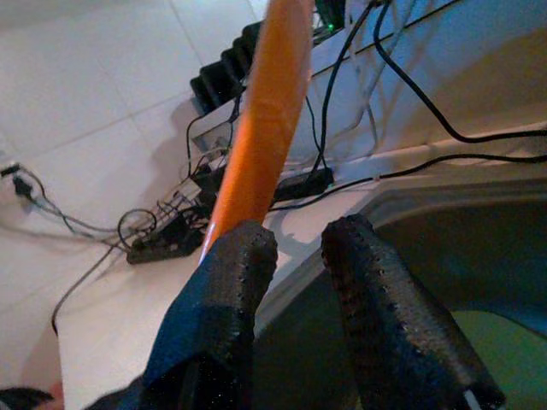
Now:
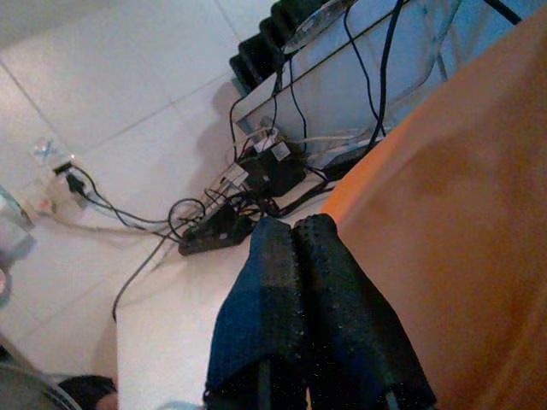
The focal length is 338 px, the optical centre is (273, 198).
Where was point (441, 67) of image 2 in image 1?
[370, 115]
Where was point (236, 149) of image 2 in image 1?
[190, 165]
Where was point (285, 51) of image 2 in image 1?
[243, 84]
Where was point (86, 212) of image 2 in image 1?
[31, 216]
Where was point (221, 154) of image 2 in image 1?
[176, 168]
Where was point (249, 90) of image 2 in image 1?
[208, 111]
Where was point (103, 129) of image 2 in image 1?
[57, 135]
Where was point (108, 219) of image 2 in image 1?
[54, 225]
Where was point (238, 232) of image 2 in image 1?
[188, 244]
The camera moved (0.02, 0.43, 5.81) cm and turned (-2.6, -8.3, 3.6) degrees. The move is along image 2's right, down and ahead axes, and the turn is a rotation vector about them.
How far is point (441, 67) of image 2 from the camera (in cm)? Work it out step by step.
Same point in image 1: (370, 115)
Lens distortion: small
Corrected for the turn = (370, 115) rotated by (2.6, 8.3, -3.6) degrees = (421, 86)
Disparity in x = 421 - 441 = -20 px
Pixels from centre = 421 - 273 = 148 px
Depth = (focal length × move right - pixels from centre × move ahead) / disparity = (338 × 0.02 - 148 × 5.81) / (-20) = (6.76 - 859.88) / (-20) = -853.12 / (-20) = 42.7 cm
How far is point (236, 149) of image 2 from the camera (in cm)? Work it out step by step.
Same point in image 1: (190, 165)
Lens distortion: small
Corrected for the turn = (190, 165) rotated by (2.6, 8.3, -3.6) degrees = (238, 154)
Disparity in y = 154 - 149 = 5 px, too small to triangulate
Depth by eye ≈ 87.9 cm
